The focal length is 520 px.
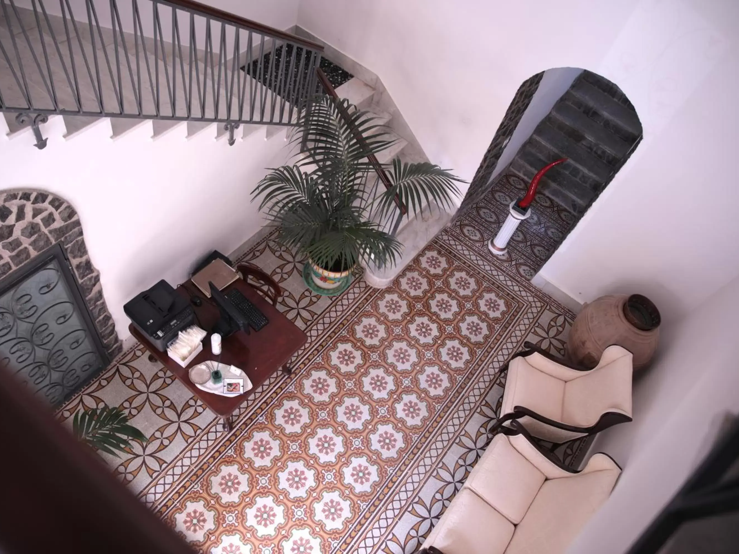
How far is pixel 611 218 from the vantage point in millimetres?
4253

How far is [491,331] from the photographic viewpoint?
473 centimetres

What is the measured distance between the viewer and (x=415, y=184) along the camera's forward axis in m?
3.78

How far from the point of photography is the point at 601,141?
19.4ft

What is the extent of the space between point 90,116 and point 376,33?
301cm

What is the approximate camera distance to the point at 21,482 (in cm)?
23

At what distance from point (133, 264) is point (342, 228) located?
1442 mm

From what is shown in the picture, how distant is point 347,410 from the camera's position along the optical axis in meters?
4.05

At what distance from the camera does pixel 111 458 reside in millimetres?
3542

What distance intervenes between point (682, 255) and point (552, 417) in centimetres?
159

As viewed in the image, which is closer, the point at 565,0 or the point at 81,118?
the point at 81,118

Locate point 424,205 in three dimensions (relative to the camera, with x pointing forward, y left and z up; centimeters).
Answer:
(531, -56, 73)

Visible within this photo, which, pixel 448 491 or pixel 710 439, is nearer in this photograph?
pixel 710 439

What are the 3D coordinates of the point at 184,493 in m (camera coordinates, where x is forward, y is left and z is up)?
(3.46, 1.25, -1.46)

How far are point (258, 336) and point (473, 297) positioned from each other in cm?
218

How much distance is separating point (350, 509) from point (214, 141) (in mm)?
2662

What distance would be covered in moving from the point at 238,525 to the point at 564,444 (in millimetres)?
2480

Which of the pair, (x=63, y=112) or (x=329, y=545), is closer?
(x=63, y=112)

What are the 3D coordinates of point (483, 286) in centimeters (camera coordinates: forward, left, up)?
(502, -109, -9)

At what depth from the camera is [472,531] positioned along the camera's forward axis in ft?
10.4

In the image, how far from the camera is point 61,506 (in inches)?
9.1

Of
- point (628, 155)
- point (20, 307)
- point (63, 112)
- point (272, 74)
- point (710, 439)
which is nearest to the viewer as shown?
point (710, 439)

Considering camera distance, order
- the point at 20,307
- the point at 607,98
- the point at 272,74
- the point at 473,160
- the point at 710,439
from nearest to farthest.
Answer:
the point at 710,439 → the point at 20,307 → the point at 272,74 → the point at 473,160 → the point at 607,98
